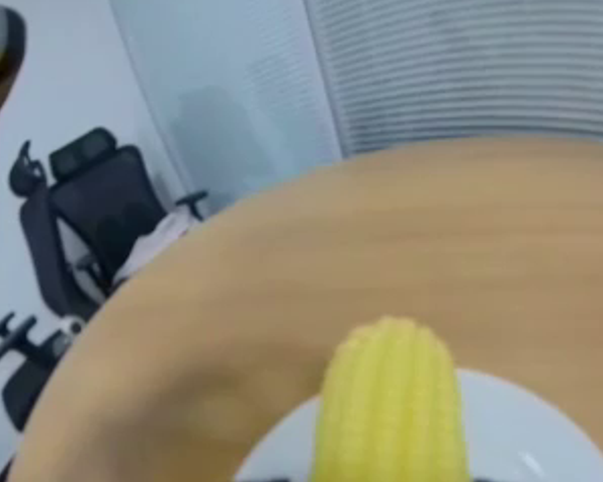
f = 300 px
**Question:** Is the corn cob located at (385, 474) less than 100 mm from the camera? (yes/no)
**Answer:** Yes

**Question:** Is point (108, 203) less than 2500 mm from the camera? (yes/no)
**Answer:** Yes

**Question:** Is point (199, 363) less than 300 mm from the camera? (yes/no)
**Answer:** Yes

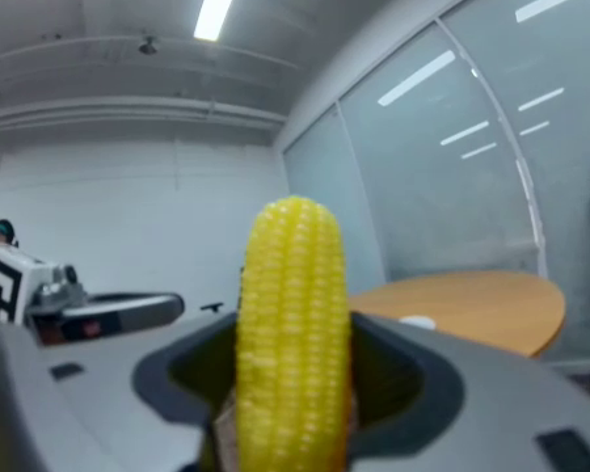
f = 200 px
**Question:** Is point (240, 213) less than 4000 mm from the camera? (yes/no)
**Answer:** Yes

**Question:** Is point (289, 154) less than 5000 mm from the camera? (yes/no)
**Answer:** Yes

**Question:** Is point (358, 286) less than 1400 mm from the camera? (yes/no)
**Answer:** No

